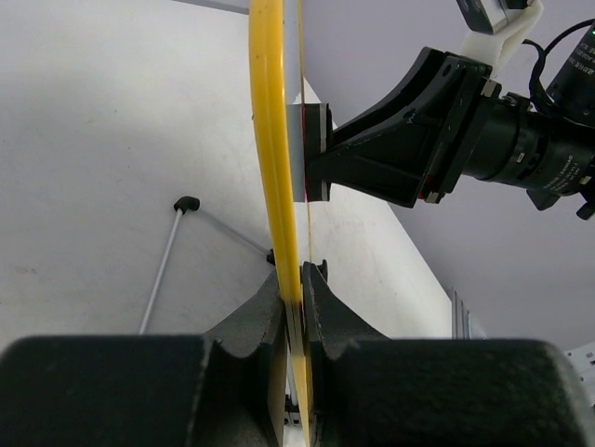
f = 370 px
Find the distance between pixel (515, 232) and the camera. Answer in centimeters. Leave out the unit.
74.8

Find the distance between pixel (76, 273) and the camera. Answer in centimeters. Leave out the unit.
22.3

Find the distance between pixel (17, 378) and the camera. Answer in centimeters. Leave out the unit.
3.1

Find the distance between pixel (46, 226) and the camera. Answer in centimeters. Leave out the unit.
22.1

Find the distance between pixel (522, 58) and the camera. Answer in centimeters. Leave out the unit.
62.8

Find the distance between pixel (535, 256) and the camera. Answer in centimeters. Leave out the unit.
75.4

